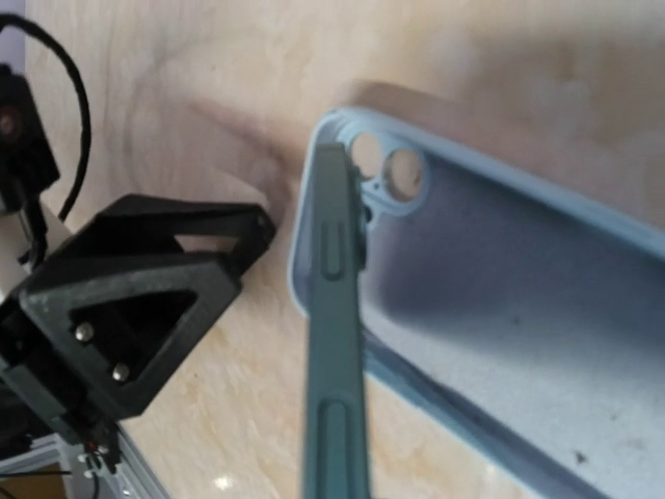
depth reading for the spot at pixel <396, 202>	16.5 cm
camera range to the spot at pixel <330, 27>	17.4 cm
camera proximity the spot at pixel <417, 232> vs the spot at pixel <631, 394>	the spot at pixel <631, 394>
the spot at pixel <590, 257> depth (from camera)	12.1 cm
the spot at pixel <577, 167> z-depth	12.0 cm
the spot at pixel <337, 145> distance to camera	11.8 cm
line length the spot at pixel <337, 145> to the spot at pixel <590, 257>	6.7 cm
